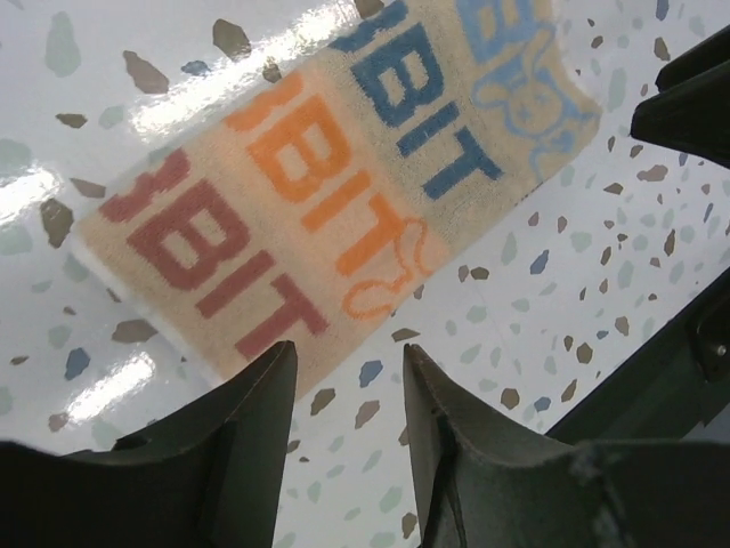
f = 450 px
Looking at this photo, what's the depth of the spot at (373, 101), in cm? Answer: 22.6 cm
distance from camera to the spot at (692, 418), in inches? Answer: 15.5 in
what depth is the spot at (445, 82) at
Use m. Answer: 0.239 m
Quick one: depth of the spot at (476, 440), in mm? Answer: 71 mm
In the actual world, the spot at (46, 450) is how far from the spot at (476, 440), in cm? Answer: 22.4 cm
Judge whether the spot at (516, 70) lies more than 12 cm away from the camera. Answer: yes
